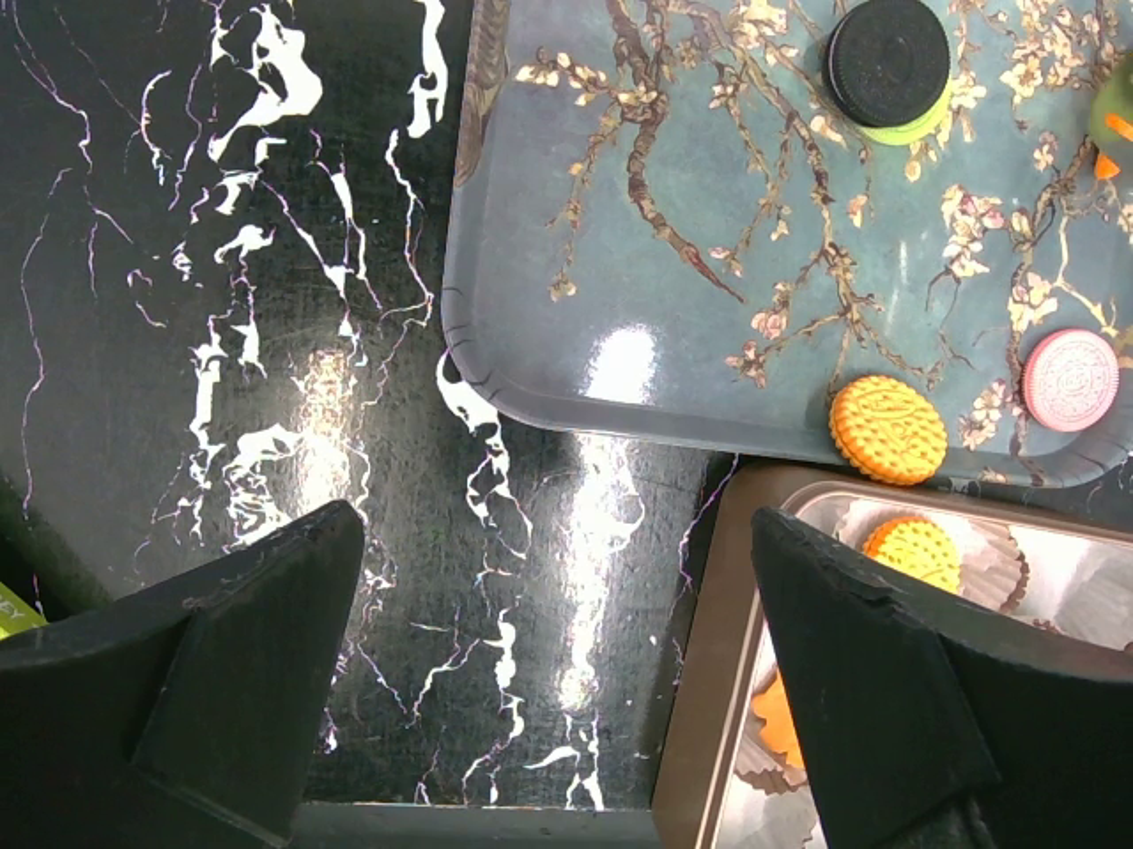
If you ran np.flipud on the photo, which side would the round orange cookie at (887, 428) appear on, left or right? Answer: Right
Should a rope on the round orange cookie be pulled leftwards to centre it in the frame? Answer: Yes
